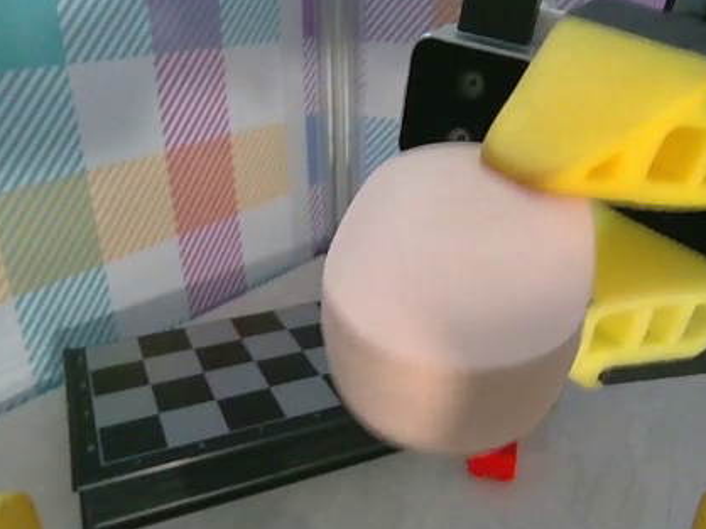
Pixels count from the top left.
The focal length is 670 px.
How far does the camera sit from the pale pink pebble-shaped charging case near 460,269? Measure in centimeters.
9.7 centimeters
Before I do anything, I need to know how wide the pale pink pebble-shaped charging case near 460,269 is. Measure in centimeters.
3.9 centimeters
